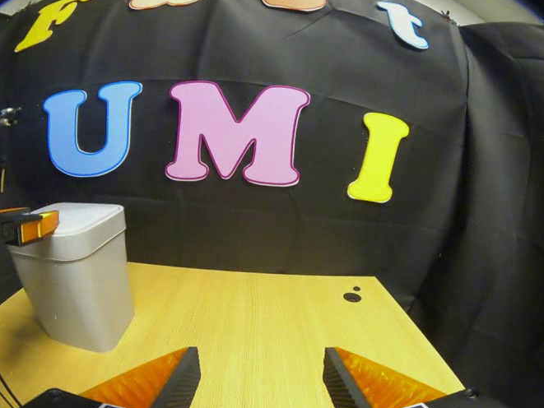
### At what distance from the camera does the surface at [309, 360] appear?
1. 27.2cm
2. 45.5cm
2

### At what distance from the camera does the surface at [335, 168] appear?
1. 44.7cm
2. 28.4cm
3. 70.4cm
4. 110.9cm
3

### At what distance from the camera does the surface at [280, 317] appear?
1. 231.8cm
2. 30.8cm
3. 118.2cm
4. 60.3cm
4

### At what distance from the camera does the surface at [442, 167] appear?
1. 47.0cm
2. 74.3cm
2

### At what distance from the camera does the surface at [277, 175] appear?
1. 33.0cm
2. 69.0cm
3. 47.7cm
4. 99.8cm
2

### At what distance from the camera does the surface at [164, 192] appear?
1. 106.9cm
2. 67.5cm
2

